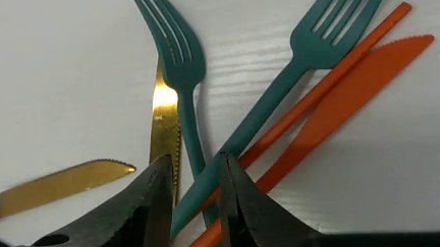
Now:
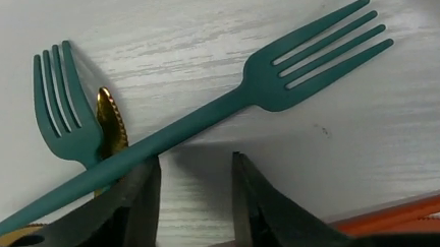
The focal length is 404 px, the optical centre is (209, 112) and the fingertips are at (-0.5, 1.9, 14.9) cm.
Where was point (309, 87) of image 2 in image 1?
[350, 39]
